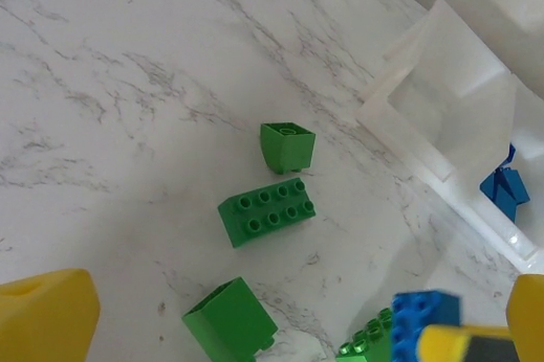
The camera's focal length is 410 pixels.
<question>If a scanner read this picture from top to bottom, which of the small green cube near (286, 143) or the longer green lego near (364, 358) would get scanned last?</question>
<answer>the longer green lego</answer>
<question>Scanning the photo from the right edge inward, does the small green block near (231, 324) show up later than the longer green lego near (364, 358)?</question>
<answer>yes</answer>
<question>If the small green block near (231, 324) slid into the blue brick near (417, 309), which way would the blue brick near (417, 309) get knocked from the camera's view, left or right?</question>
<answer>right</answer>
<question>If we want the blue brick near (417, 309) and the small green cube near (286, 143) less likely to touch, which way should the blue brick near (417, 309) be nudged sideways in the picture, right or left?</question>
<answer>right</answer>
